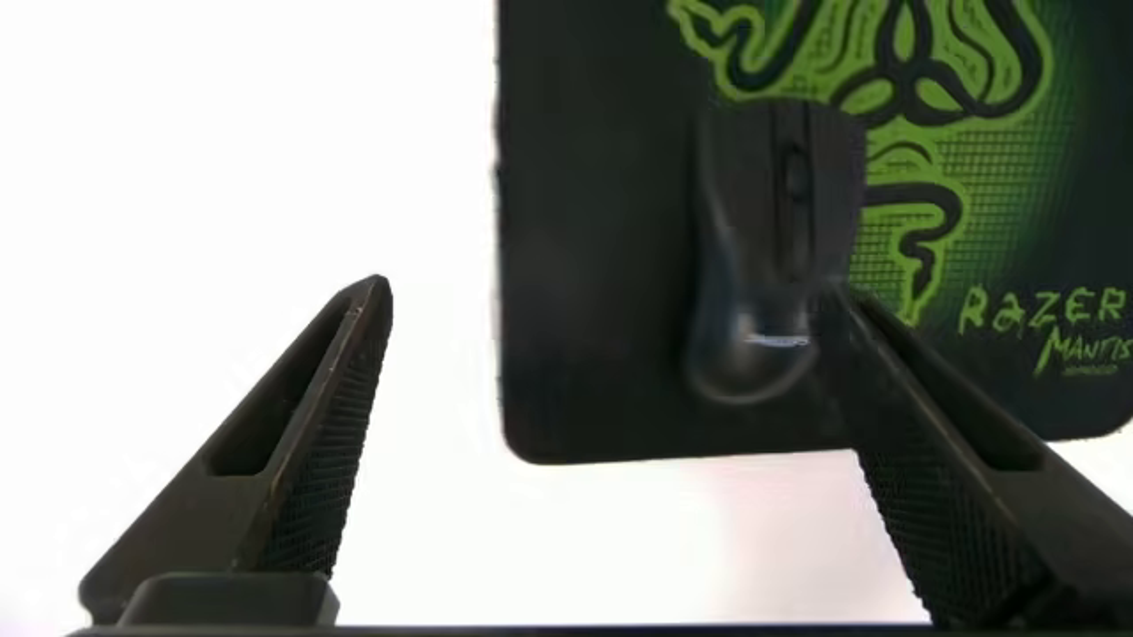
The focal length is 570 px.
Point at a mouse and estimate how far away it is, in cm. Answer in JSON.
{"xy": [776, 147], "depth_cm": 19.2}
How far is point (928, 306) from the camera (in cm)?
22.5
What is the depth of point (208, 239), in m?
0.195
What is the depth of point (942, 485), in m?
0.076
